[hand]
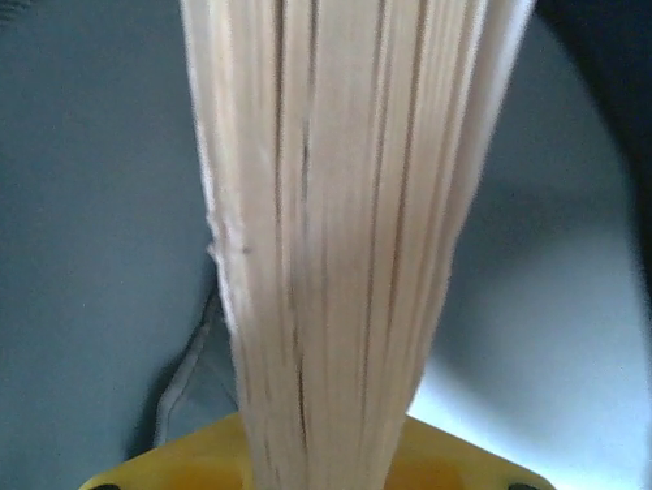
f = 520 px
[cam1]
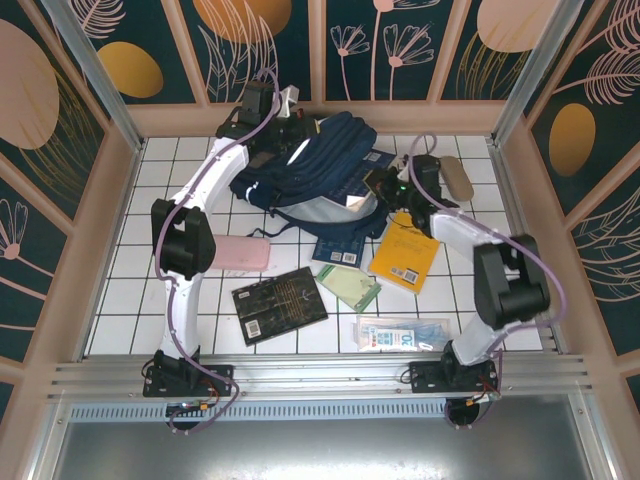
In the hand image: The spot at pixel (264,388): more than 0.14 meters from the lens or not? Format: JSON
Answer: {"answer": false}
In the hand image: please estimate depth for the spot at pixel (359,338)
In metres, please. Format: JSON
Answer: {"answer_m": 0.058}
